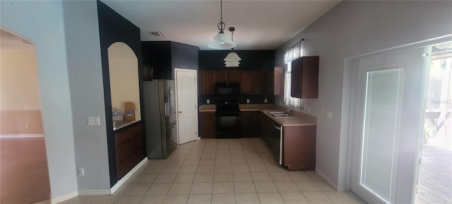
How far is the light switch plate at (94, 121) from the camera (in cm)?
255.7
